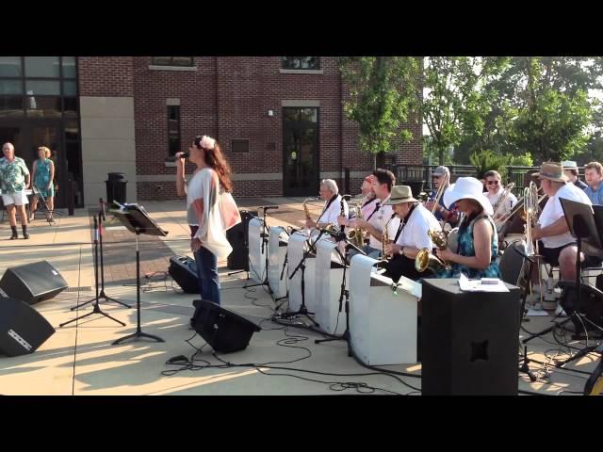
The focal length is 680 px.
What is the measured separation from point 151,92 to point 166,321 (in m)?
17.6

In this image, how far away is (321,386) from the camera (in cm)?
554

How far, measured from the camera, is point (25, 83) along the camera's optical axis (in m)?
20.9

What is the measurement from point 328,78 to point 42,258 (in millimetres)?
15732

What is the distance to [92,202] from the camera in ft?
73.0

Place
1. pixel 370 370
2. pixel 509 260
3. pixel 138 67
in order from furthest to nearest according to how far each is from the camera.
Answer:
pixel 138 67, pixel 509 260, pixel 370 370

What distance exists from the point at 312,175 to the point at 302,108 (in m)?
2.55

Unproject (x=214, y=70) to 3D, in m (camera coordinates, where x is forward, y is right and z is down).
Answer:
(24.42, -3.15, -5.63)

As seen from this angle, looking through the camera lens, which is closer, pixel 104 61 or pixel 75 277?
pixel 75 277

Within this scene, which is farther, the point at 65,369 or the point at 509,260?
the point at 509,260

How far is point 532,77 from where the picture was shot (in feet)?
77.0

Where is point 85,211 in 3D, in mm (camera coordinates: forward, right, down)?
(20828, -6656, -450)

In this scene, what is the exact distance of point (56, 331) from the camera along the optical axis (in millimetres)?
7383

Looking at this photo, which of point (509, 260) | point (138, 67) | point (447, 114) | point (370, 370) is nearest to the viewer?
point (370, 370)

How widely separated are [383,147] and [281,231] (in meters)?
12.8

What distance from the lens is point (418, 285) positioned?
6.16 m

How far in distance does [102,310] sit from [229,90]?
17319 millimetres

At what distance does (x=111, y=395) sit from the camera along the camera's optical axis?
5383mm

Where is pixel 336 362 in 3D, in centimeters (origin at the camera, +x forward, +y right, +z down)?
(621, 32, 125)

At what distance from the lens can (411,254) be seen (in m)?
6.63

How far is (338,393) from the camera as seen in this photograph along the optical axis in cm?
539

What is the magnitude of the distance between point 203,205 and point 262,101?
18748 millimetres

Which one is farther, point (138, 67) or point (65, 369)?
point (138, 67)
